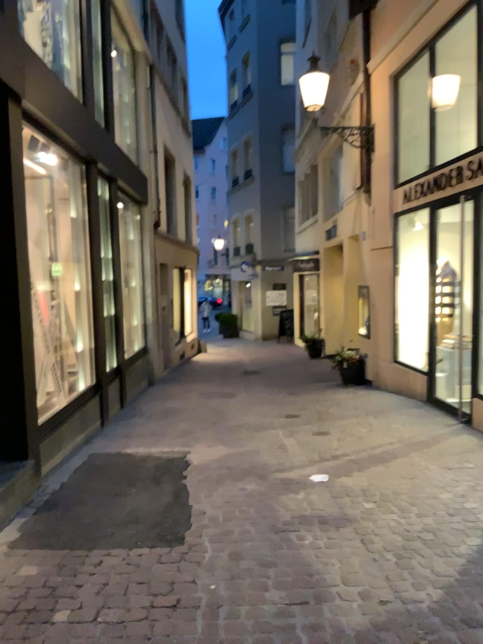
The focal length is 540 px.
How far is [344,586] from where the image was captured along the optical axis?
263 cm

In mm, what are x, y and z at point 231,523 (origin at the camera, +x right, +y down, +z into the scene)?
(-56, 1296, 3369)

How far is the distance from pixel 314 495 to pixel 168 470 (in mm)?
1257

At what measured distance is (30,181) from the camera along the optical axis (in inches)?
160

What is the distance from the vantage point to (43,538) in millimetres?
3195

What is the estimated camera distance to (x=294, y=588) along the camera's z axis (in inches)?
103

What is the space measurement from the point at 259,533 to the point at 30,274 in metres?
2.41

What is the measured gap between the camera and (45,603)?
2.47 meters

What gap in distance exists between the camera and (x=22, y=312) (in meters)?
3.87

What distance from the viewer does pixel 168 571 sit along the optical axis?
9.14ft

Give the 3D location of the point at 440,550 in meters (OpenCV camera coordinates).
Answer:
(1.10, 1.29, 2.97)

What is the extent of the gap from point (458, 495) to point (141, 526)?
2193 mm

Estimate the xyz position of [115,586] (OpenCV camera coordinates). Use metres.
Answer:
(-0.61, 1.32, 2.64)

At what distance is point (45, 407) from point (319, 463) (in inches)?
92.2

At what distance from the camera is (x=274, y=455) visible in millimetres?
4824

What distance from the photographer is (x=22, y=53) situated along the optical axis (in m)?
3.65
